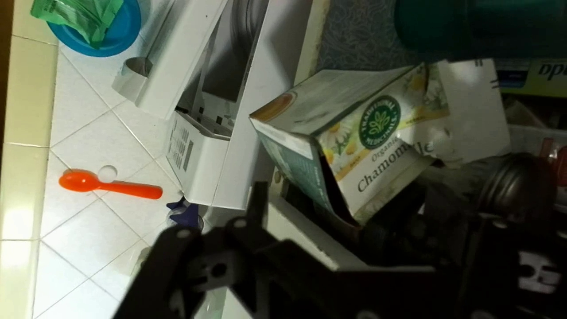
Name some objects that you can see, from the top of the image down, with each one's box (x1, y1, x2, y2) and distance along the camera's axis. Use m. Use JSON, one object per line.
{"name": "blue plastic plate", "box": [47, 0, 141, 57], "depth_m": 0.510}
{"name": "chamomile tea box", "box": [250, 62, 468, 225], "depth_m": 0.176}
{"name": "small white round object", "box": [97, 165, 117, 183], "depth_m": 0.553}
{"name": "orange plastic spoon", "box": [59, 170, 163, 199], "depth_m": 0.529}

